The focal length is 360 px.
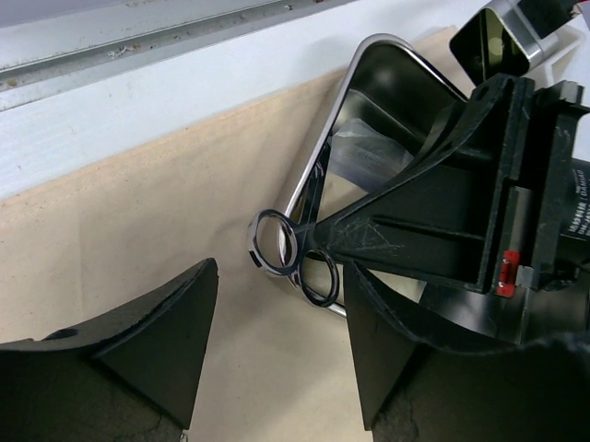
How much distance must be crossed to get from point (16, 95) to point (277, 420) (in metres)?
0.203

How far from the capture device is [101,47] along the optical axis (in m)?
0.194

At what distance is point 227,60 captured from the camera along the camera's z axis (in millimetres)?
211

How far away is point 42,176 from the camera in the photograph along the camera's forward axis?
159 millimetres

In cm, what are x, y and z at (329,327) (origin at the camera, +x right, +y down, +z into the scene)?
(2.1, 5.8, 20.6)

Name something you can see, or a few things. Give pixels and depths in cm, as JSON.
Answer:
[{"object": "beige cloth wrap", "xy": [167, 203], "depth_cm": 17.8}, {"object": "shiny rectangular steel tray", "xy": [396, 77], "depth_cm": 22.3}]

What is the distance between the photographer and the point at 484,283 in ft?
0.519

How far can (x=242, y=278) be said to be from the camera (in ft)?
0.617

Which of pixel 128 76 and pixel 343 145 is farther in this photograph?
pixel 343 145

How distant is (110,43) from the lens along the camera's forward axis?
197mm

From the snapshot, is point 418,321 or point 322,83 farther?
point 322,83

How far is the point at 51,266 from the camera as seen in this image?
0.500 ft

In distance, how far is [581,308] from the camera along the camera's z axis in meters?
0.268

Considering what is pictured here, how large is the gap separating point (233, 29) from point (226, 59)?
0.123ft

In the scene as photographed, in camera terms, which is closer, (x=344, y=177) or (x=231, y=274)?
(x=231, y=274)

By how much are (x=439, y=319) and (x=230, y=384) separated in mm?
125

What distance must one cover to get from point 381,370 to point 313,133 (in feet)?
0.490

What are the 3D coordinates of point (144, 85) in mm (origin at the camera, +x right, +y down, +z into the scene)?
(-77, -73, 187)
